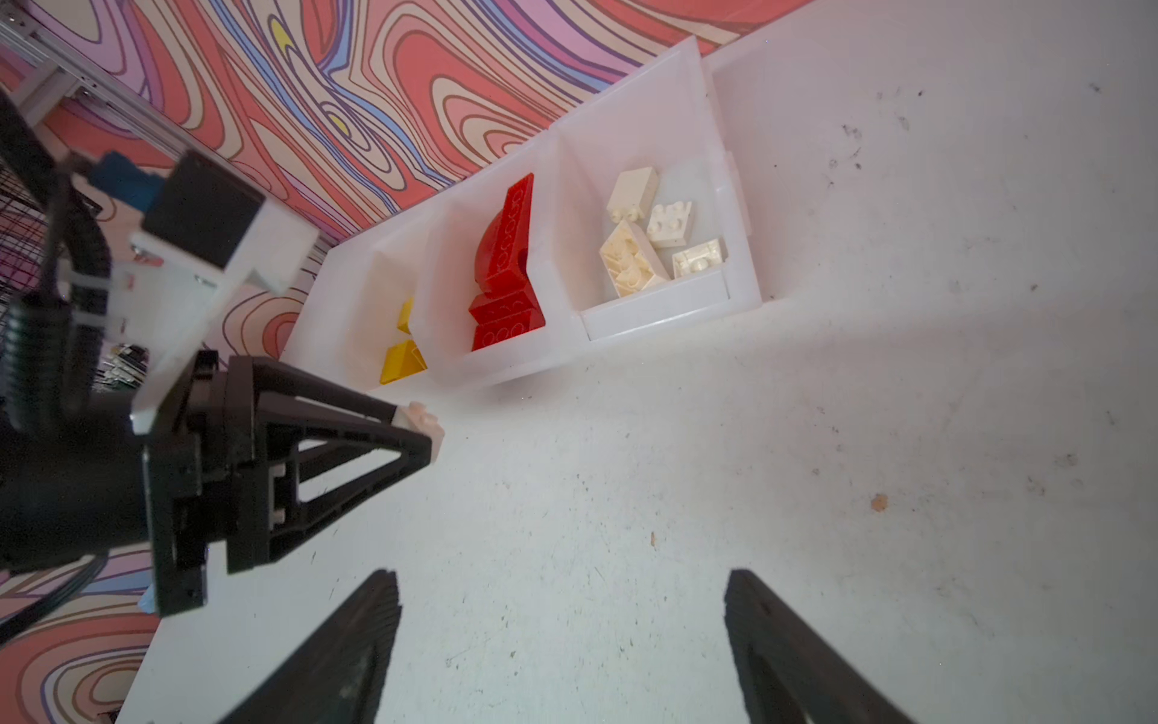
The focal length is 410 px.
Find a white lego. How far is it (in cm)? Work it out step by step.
Location: (658, 236)
Edges: (666, 248), (671, 203)
Apparent size = √((671 − 666)² + (248 − 203)²) = 45 px
Real size ≈ 3.6 cm
Distance = focal length × real size / apparent size = 410 × 3.6 / 45 = 32.8 cm
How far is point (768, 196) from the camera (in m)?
0.284
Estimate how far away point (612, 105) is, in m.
0.309
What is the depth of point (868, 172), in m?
0.251
